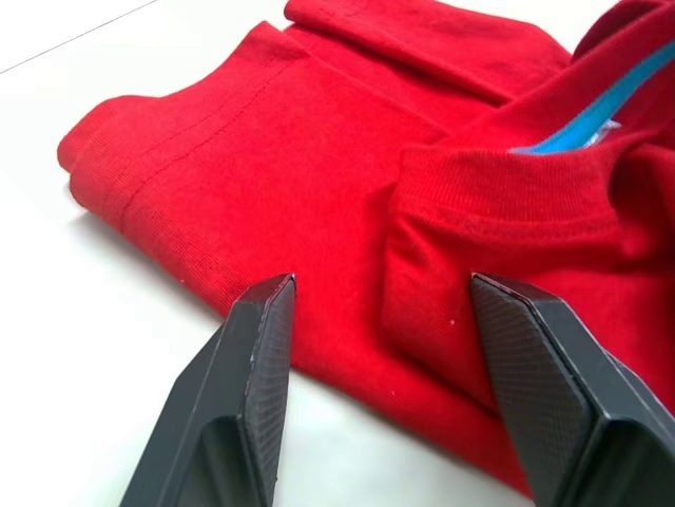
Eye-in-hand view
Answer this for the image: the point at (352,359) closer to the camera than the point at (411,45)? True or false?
true
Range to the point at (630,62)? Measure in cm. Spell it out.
eleven centimetres
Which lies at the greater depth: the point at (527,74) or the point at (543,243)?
the point at (527,74)
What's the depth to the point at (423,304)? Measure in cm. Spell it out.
nine centimetres
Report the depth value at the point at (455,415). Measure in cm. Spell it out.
eight centimetres
